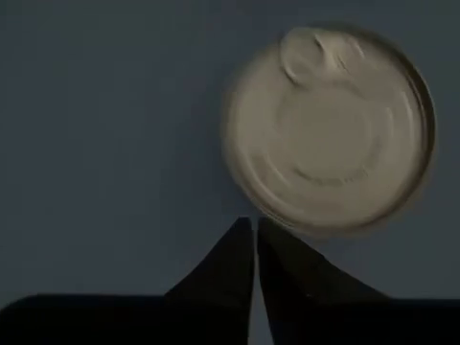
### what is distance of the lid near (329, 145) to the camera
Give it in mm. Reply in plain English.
The range from the camera to the lid near (329, 145) is 119 millimetres.

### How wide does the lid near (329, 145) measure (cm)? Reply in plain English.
The lid near (329, 145) is roughly 8.0 centimetres across.

